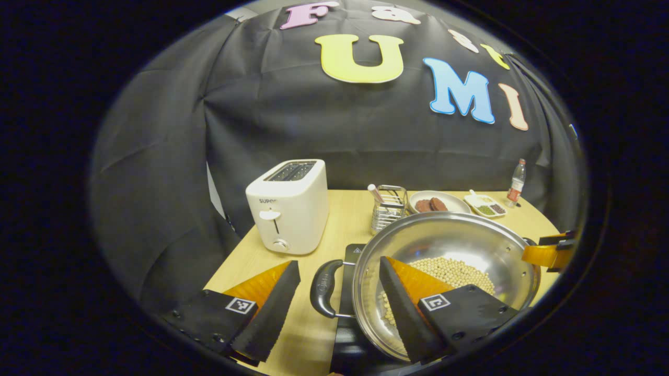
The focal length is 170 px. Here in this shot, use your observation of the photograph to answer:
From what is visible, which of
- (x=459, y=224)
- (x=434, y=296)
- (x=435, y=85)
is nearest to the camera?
(x=434, y=296)

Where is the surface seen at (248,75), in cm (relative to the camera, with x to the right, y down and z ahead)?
(-34.6, -52.3, 44.9)

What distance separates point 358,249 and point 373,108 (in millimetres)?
511

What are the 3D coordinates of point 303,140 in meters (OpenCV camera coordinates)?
(-0.111, -0.202, 0.574)

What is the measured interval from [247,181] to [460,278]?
0.754 metres

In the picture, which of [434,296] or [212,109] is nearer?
[434,296]

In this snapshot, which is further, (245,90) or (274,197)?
(245,90)

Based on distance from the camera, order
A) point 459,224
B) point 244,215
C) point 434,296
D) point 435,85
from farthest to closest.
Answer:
point 244,215 > point 435,85 > point 459,224 > point 434,296

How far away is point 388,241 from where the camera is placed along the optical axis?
224 millimetres

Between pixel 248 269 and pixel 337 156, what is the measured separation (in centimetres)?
49.5

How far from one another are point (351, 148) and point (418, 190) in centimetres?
34.3

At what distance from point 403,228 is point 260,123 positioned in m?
0.604

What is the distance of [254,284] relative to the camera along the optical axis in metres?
0.091

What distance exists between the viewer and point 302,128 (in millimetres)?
554

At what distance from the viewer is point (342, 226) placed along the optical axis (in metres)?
0.444

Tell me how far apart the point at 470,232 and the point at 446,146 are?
1.532 feet

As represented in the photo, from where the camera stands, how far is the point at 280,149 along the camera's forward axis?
23.20 inches

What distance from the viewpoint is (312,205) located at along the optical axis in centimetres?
32.2

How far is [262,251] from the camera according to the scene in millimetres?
342

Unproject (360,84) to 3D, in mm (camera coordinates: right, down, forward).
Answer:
(94, -422, 477)

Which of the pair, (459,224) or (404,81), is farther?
(404,81)

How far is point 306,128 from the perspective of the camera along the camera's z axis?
1.813 feet

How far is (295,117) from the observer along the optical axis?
21.05 inches
